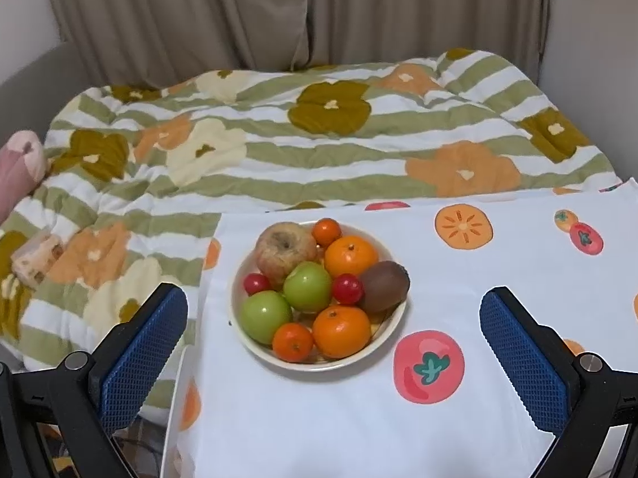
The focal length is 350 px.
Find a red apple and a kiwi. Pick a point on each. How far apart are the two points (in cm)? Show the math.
Red apple: at (348, 286), depth ~ 32.2 cm
Kiwi: at (385, 281), depth ~ 33.4 cm
Offset across the image ~ 3.8 cm
Depth offset = 33.4 - 32.2 = 1.2 cm
Straight-line distance = sqrt(offset across the image**2 + depth offset**2) = sqrt(3.8**2 + 1.2**2) = 4.0 cm
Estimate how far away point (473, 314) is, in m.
0.355
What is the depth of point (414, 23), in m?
1.278
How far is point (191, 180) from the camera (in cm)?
88.2
